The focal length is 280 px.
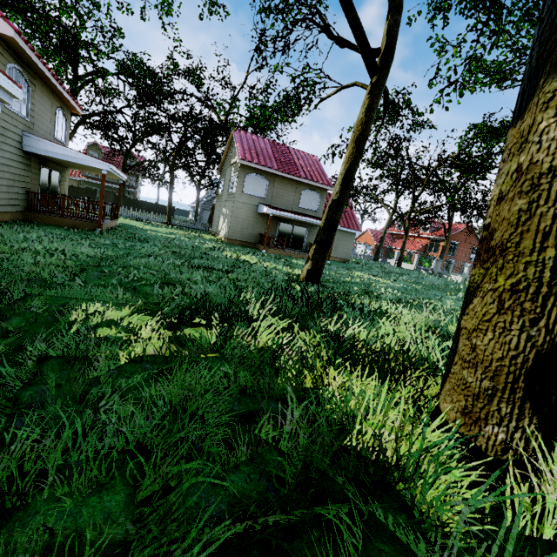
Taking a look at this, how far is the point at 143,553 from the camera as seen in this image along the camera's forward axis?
1379mm

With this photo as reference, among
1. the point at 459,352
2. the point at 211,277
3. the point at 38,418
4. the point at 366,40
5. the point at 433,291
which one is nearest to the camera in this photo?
the point at 38,418

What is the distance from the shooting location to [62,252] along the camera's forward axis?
7562 mm

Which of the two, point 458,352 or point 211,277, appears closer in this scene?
point 458,352

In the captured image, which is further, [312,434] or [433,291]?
[433,291]

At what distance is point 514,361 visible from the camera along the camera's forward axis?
2.38 metres

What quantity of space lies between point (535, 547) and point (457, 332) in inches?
64.5

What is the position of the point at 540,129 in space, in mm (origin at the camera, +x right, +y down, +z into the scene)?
(2078, -1182, 2205)

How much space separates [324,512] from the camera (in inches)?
68.8

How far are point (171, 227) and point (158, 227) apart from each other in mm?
4223

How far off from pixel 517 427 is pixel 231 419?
2490 millimetres

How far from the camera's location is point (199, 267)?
9.12 m

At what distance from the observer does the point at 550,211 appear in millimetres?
2184

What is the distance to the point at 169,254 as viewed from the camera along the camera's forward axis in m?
10.6

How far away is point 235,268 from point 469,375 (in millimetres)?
8537

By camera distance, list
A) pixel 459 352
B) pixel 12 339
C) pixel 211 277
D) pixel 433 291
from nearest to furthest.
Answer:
1. pixel 459 352
2. pixel 12 339
3. pixel 211 277
4. pixel 433 291

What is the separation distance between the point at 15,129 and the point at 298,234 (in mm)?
18339

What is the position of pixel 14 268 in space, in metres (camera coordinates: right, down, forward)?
(-5.13, -0.19, 5.41)

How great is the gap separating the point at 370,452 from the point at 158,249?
37.4 ft

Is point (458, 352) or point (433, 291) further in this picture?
point (433, 291)

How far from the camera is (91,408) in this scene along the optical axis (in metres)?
2.42

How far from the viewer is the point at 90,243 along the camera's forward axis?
372 inches

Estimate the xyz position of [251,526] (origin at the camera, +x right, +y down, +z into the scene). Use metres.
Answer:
(-0.17, 1.55, 1.75)
